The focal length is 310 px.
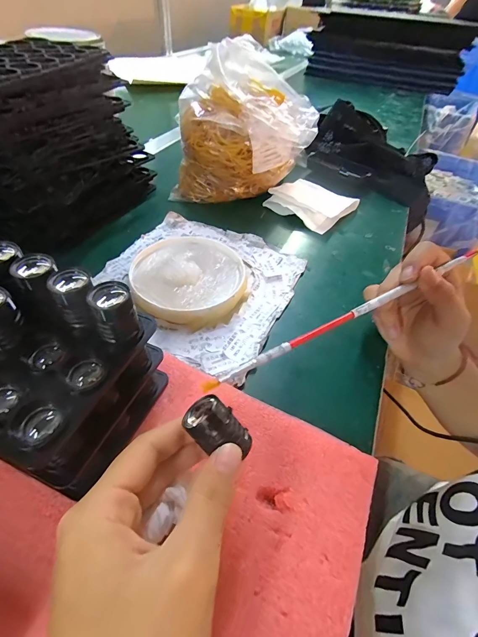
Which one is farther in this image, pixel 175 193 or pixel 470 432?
pixel 175 193

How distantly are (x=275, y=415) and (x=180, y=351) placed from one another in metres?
0.101

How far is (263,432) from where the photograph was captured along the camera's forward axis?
0.751 ft

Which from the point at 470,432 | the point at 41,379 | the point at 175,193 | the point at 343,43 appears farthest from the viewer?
the point at 343,43

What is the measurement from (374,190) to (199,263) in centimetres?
34.6

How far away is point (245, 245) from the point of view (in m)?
0.393

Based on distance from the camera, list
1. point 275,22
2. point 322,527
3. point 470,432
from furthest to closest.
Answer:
point 275,22
point 470,432
point 322,527

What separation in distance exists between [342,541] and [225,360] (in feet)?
0.495

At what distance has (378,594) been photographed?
0.893 feet

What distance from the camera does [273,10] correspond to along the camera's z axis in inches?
53.62

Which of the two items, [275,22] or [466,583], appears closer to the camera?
[466,583]

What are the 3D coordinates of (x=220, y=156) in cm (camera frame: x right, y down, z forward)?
(-2.4, -21.2, 40.8)

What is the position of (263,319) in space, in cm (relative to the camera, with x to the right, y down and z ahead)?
(2.5, 0.1, 31.3)

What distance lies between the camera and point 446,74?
3.290 feet

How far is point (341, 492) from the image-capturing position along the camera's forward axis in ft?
0.675

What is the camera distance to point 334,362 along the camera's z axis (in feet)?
0.955

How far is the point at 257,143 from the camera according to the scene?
1.313 ft

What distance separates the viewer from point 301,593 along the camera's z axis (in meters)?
0.170

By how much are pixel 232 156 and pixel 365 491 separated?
40.3 centimetres

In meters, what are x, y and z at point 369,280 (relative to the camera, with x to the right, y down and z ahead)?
(0.151, -0.044, 0.363)

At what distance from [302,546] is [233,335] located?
0.168m

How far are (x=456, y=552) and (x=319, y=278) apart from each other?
27.9cm

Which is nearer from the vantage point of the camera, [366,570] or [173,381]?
[173,381]
